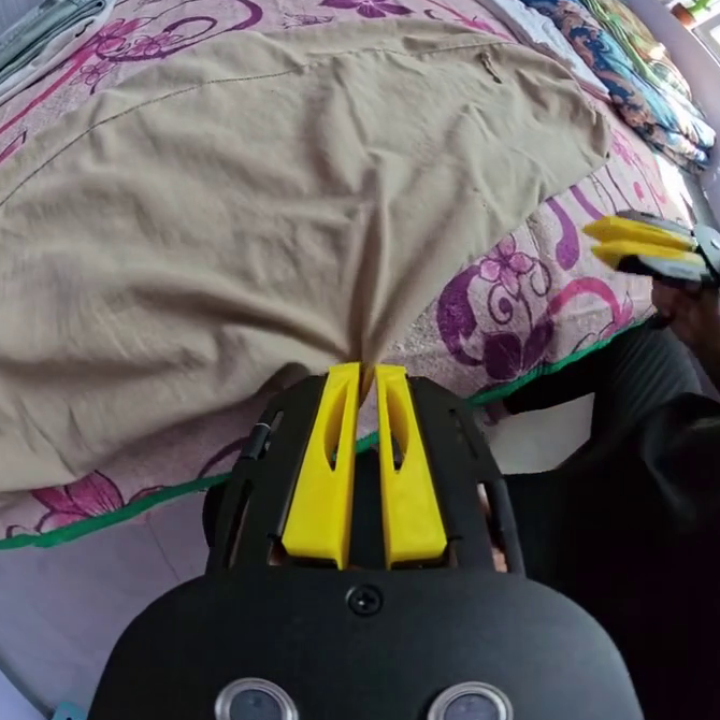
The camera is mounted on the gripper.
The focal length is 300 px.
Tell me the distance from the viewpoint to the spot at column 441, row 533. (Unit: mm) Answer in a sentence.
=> The image puts the spot at column 441, row 533 at a depth of 62 millimetres.
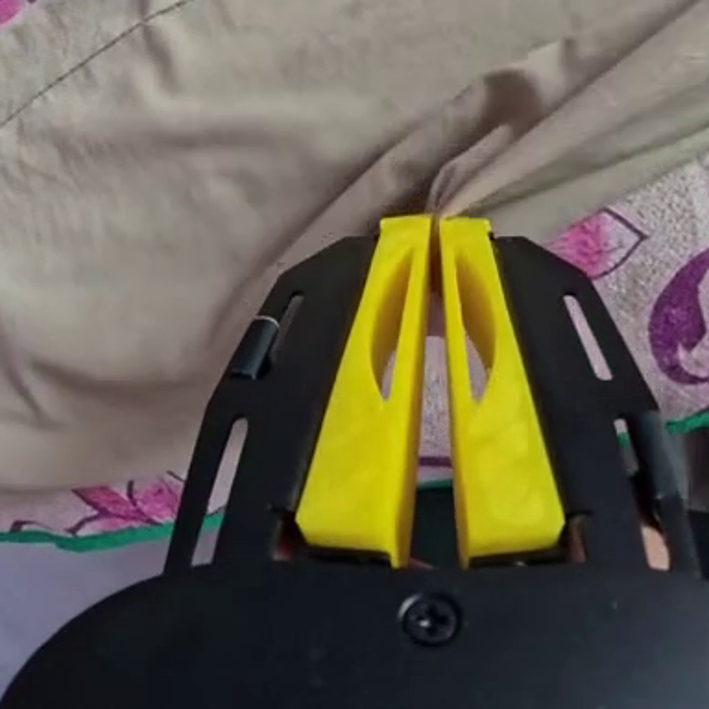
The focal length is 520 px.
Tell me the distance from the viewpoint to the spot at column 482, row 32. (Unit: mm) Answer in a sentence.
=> The image puts the spot at column 482, row 32 at a depth of 252 millimetres.
